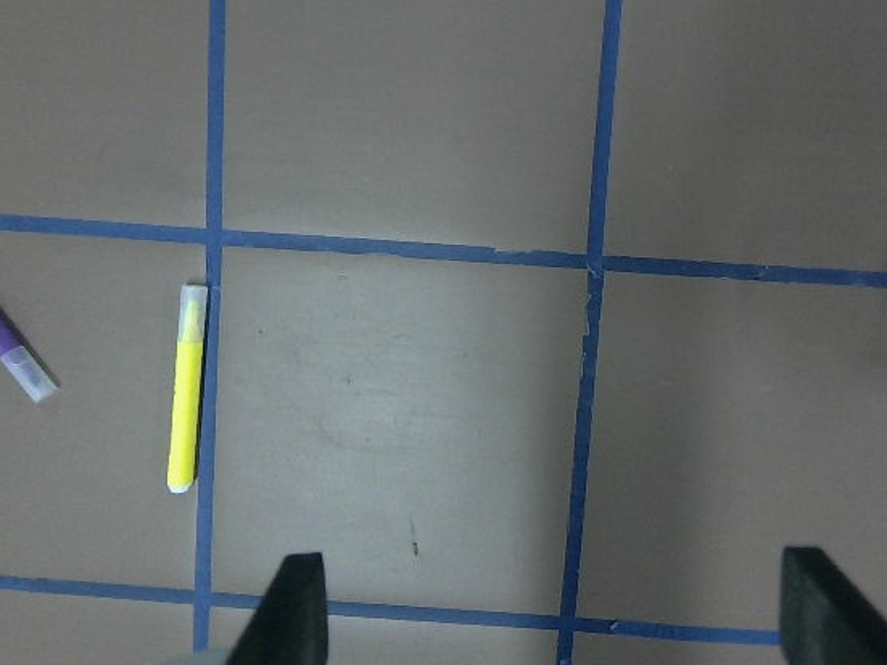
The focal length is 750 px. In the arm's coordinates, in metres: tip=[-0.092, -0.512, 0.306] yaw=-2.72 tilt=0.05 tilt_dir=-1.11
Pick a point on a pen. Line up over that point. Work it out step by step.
Pen: pixel (193, 295)
Spot straight below the gripper: (515, 358)
Gap right in the picture: about -0.201 m
Gap up in the picture: about 0.044 m
Picture right, in the arm's axes = (cos(yaw), sin(yaw)) = (cos(-2.72), sin(-2.72)) = (-0.912, -0.409)
Picture up, in the arm's axes = (-sin(yaw), cos(yaw)) = (0.409, -0.912)
Move = gap right * picture right + gap up * picture up = -0.201 * (-0.912, -0.409) + 0.044 * (0.409, -0.912) = (0.201, 0.042) m
Target = tip + move = (-0.092, -0.512) + (0.201, 0.042) = (0.109, -0.470) m
Distance to move = sqrt(0.201^2 + 0.042^2) = 0.205 m
Lined up to begin with (within 0.02 m)? 0.205 >= 0.02, so no
